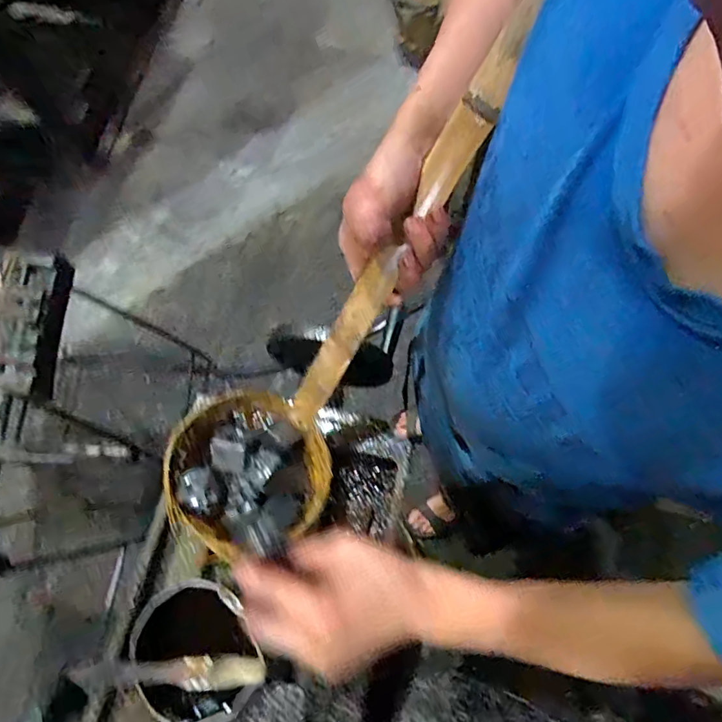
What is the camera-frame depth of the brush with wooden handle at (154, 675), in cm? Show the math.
Edge pixels: (68, 679), (267, 671)
Actual span parallel to the image plane ≈ 16.1 cm
Span in the image = √((267 − 68)² + (679 − 671)²) = 199 px
Focal length ≈ 490 px
Distance from the camera = focal length × actual span ÷ span in the image = 490 × 16.1 ÷ 199 = 39.6 cm
